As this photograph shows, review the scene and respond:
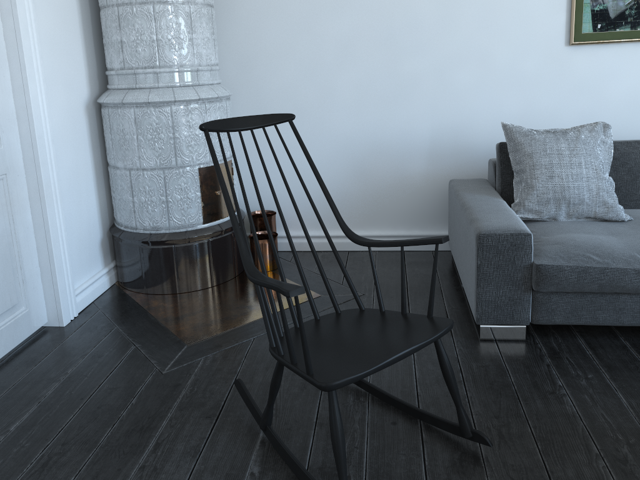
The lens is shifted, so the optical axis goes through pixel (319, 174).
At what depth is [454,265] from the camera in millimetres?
3177

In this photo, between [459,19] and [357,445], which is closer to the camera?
[357,445]

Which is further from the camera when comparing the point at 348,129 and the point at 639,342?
the point at 348,129

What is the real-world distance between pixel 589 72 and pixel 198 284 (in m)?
2.49

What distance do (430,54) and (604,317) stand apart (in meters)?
1.69

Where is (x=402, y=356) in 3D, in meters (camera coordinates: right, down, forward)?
(0.23, 0.50, 1.50)

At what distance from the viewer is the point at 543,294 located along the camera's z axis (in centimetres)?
225

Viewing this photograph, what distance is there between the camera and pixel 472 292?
2.37 metres

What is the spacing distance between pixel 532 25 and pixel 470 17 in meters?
0.35

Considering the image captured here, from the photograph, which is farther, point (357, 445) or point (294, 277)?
point (294, 277)

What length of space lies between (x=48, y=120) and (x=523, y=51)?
2532mm

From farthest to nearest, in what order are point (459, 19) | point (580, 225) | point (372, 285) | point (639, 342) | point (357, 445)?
point (459, 19) → point (372, 285) → point (580, 225) → point (639, 342) → point (357, 445)

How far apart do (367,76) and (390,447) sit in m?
2.13

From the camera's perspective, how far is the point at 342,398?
6.46 feet

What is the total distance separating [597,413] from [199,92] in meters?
2.22

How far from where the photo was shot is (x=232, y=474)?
5.35 ft

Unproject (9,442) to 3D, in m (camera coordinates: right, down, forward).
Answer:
(-1.03, 0.88, 1.82)

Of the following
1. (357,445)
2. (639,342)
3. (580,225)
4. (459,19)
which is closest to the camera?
(357,445)

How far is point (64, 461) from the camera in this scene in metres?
1.71

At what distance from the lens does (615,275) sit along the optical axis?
216 cm

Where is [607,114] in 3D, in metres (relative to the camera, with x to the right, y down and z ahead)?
(1.65, -0.35, 3.17)

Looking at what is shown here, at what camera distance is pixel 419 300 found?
8.98 feet

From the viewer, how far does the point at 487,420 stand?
1815 millimetres
